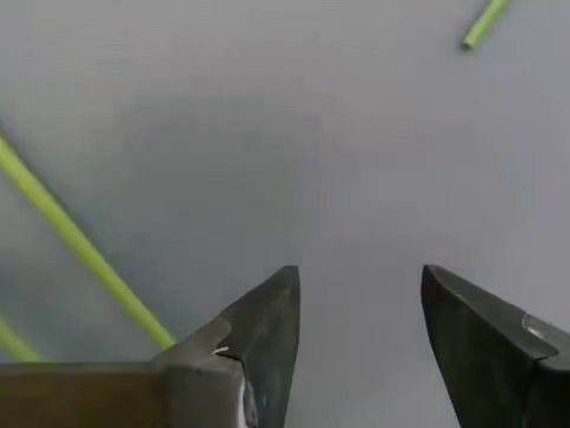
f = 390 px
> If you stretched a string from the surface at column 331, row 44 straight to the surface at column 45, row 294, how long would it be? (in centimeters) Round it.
11 centimeters
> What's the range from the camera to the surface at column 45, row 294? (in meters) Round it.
0.12 meters
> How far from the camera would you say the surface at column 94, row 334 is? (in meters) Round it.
0.12 meters
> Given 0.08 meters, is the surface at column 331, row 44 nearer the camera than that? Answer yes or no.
No
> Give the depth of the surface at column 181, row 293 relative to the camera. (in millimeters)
130 millimeters
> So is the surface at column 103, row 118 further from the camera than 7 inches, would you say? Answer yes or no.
No
